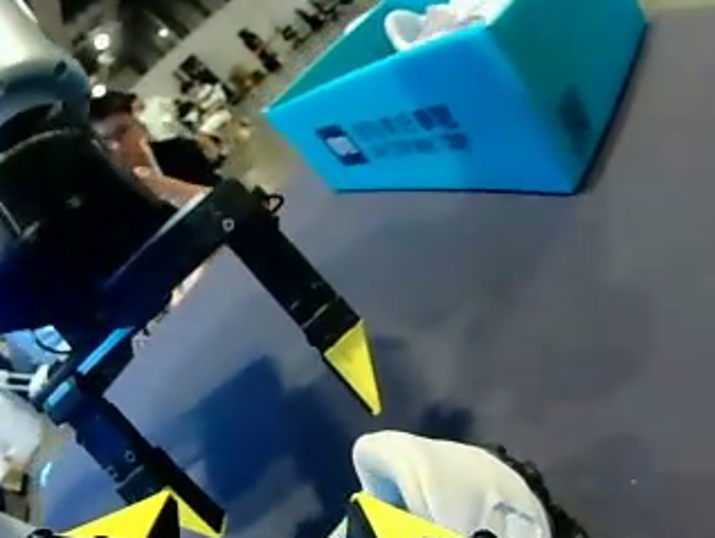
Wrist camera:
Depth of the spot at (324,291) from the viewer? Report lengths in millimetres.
186 millimetres.
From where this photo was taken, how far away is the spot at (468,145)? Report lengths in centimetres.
37.3 centimetres.
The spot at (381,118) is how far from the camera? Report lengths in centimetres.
42.3 centimetres.
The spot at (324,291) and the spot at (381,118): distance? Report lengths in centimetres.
28.2 centimetres.
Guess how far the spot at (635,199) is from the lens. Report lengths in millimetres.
290 millimetres.
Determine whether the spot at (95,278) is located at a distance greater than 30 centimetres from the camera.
Nope.
